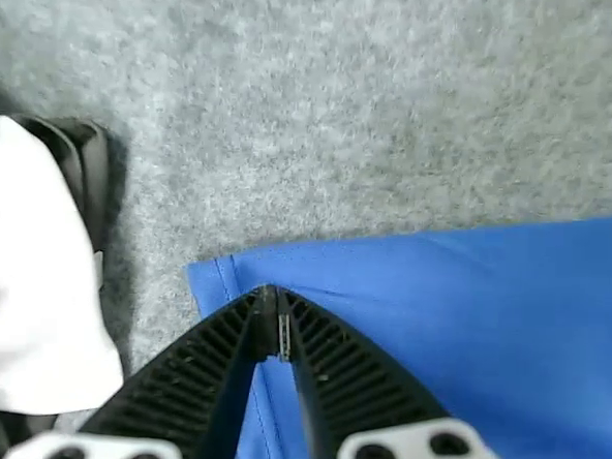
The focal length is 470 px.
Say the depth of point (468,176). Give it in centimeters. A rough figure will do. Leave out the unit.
18
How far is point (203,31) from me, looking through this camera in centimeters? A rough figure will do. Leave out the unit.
17
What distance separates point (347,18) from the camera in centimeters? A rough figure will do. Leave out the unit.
17
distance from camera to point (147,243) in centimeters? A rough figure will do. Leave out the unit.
18
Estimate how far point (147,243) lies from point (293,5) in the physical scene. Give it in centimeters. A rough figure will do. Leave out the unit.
10
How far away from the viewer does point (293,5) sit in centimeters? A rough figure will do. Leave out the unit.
17
